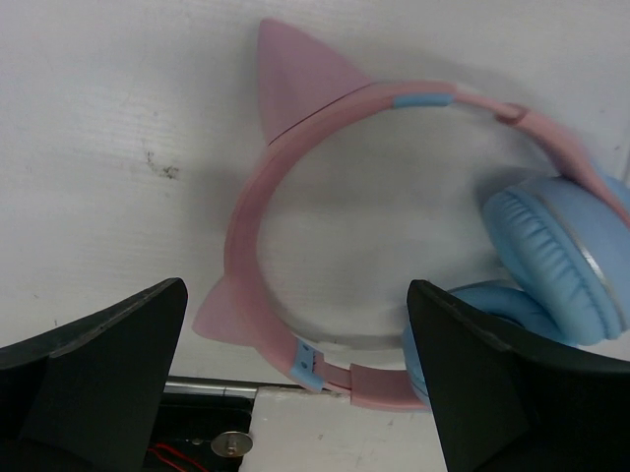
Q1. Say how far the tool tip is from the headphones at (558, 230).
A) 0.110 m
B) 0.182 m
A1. A

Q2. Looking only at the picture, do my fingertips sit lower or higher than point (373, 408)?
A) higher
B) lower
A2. A

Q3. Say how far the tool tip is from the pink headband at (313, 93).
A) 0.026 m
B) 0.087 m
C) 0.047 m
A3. B

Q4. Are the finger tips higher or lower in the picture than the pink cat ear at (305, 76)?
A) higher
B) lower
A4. B

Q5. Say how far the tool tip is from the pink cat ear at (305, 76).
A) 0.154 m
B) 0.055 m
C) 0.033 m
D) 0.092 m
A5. D

